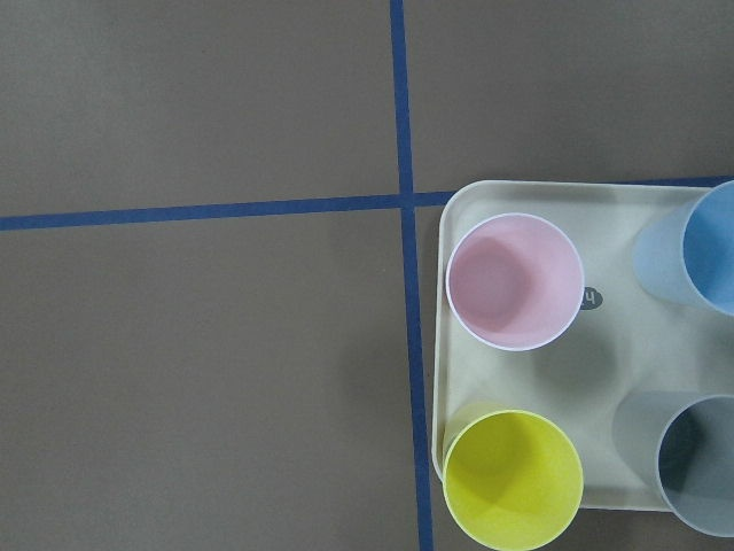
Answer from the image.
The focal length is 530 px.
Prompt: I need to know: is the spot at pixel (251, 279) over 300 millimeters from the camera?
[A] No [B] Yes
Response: B

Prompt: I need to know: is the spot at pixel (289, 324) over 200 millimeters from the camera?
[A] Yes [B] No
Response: A

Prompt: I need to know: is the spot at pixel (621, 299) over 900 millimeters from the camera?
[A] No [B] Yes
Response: A

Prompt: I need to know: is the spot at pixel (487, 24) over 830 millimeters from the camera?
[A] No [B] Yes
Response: A

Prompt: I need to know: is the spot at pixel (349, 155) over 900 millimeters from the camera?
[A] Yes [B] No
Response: B

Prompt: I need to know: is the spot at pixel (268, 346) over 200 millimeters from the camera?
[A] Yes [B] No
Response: A

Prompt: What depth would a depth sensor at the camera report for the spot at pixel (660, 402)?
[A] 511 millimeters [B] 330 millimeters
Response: B

